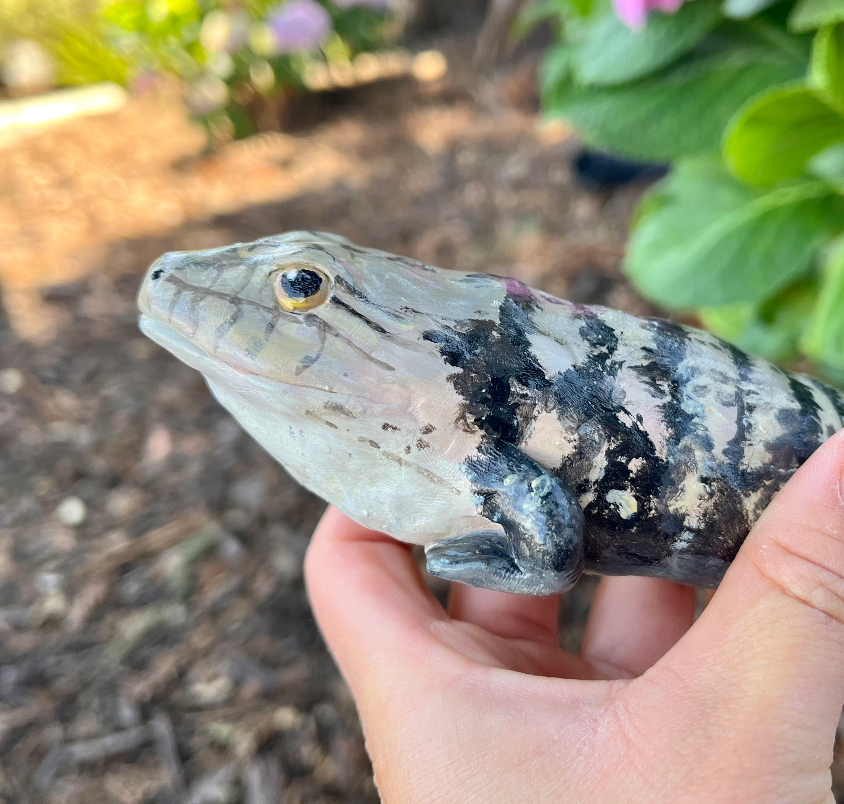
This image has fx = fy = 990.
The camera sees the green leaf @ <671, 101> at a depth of 38 centimeters.
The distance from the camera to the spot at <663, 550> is 24 centimeters.
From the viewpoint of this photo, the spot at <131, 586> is 38 centimeters away.
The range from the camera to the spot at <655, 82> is 38 centimeters.
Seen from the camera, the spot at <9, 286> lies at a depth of 54 centimeters.
